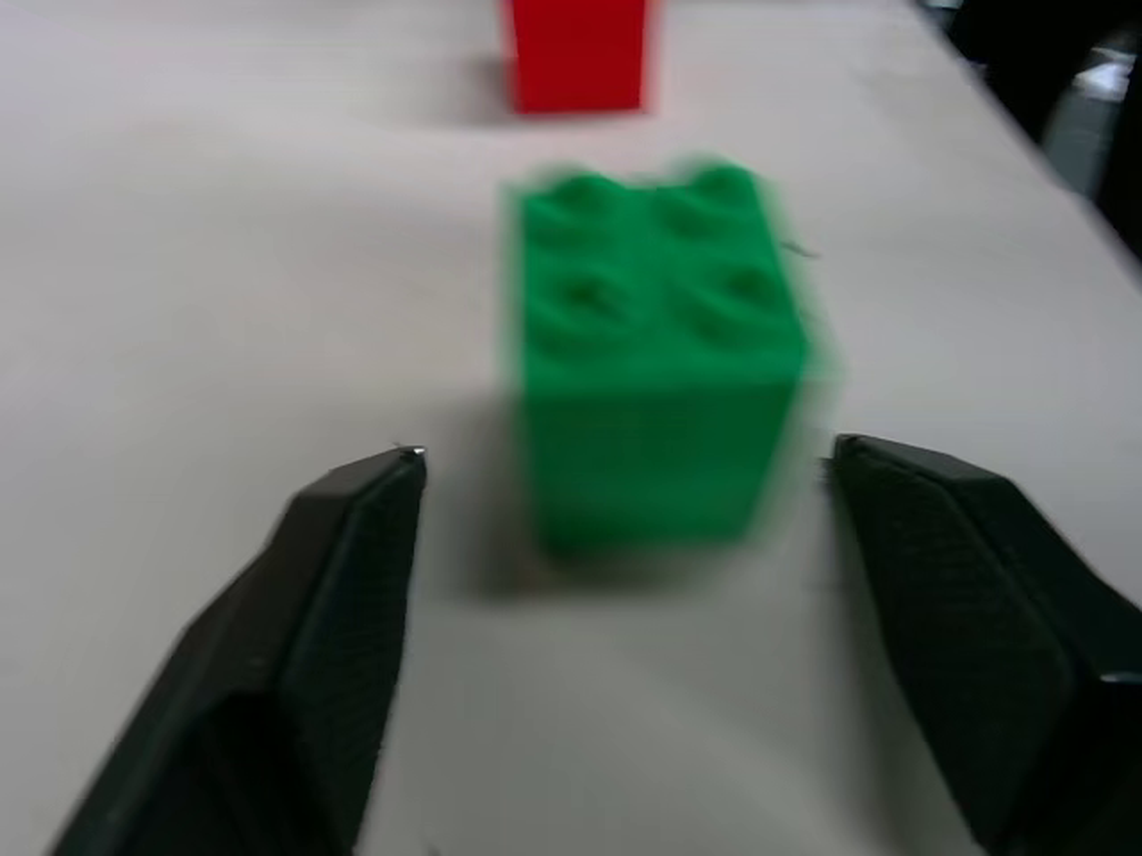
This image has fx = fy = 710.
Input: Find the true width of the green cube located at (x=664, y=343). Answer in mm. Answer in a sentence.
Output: To grasp the green cube located at (x=664, y=343), the gripper must open about 29 mm.
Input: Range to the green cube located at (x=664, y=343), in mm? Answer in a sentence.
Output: The green cube located at (x=664, y=343) sits 74 mm from the camera.
